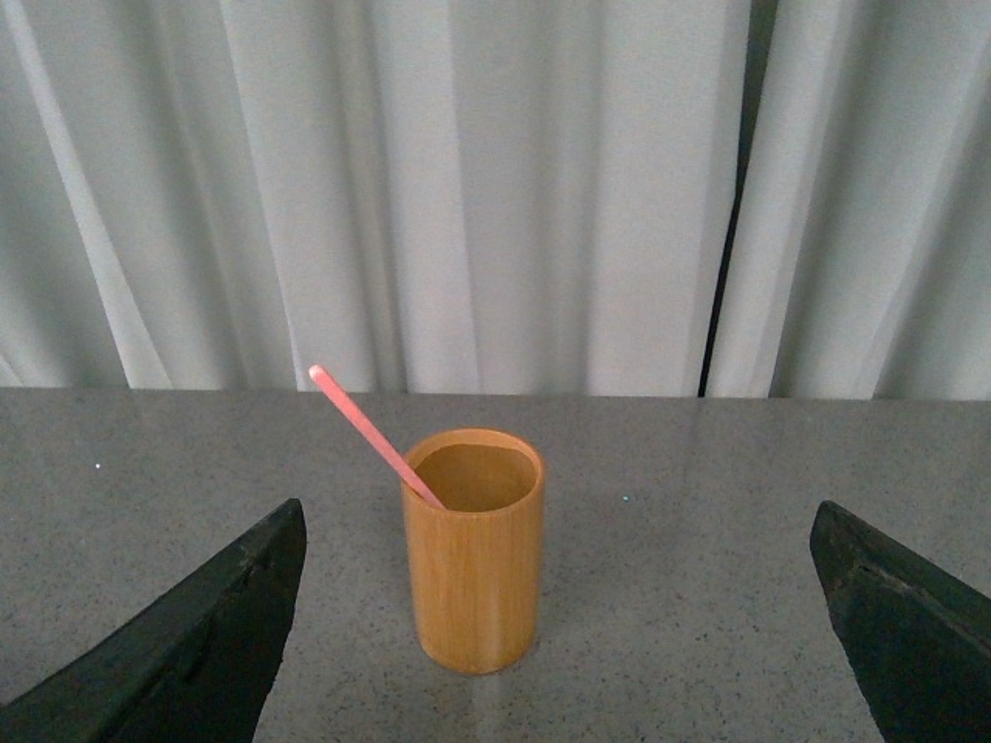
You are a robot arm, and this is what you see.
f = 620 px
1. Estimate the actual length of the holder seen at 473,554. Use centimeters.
Estimated 14.8 centimetres.
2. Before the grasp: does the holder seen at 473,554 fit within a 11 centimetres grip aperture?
yes
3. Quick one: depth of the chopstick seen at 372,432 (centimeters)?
Somewhere near 30.1 centimetres.
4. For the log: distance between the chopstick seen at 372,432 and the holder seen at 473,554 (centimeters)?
Best guess: 8.4 centimetres.
